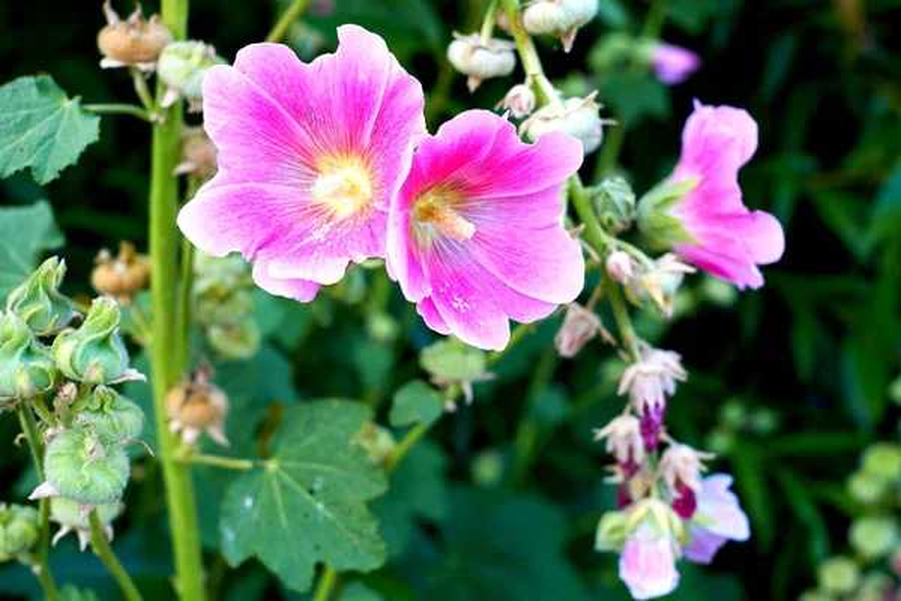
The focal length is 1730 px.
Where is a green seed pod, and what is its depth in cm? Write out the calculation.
Pixel: (93, 347)
Opposite edges: (83, 382), (108, 299)
Apparent size = sqrt((108 - 83)^2 + (382 - 299)^2) = 87 px
Physical size ≈ 2.6 cm
Depth = focal length * physical size / apparent size = 1730 * 2.6 / 87 = 51.7 cm
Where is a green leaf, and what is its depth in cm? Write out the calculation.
Pixel: (308, 498)
Opposite edges: (274, 571), (353, 403)
Apparent size = sqrt((353 - 274)^2 + (571 - 403)^2) = 186 px
Physical size ≈ 7.1 cm
Depth = focal length * physical size / apparent size = 1730 * 7.1 / 186 = 66.0 cm
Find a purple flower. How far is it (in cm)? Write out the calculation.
Pixel: (305, 158)
Opposite edges: (254, 278), (368, 32)
Apparent size = sqrt((368 - 254)^2 + (278 - 32)^2) = 271 px
Physical size ≈ 8.7 cm
Depth = focal length * physical size / apparent size = 1730 * 8.7 / 271 = 55.5 cm
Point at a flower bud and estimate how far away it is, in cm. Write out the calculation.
Pixel: (84, 468)
Opposite edges: (45, 468), (129, 468)
Apparent size = 129 - 45 = 84 px
Physical size ≈ 2.5 cm
Depth = focal length * physical size / apparent size = 1730 * 2.5 / 84 = 51.5 cm
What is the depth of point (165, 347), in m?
0.657
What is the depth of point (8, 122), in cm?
60.3
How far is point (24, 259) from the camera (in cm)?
69.6
